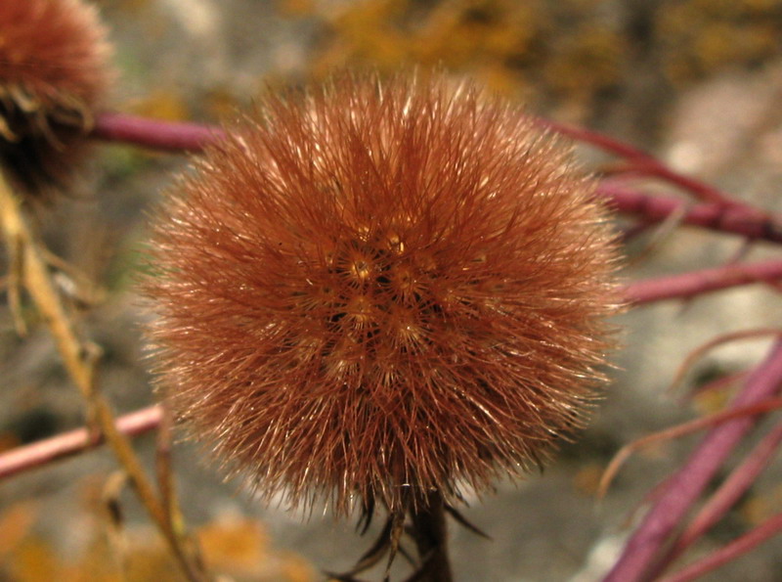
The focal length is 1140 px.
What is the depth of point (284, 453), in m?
0.04
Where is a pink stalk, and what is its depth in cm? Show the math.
Position in the image: (642, 162)
Edges: (541, 119), (742, 205)
Size in the image = √((742 - 541)² + (205 - 119)²) = 219 px
Actual size ≈ 1.2 cm
Distance = focal length × actual size / size in the image = 1140 × 1.2 / 219 = 6.2 cm
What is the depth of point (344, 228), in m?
0.04
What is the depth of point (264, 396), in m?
0.04
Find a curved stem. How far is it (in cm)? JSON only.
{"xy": [154, 132], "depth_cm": 5.6}
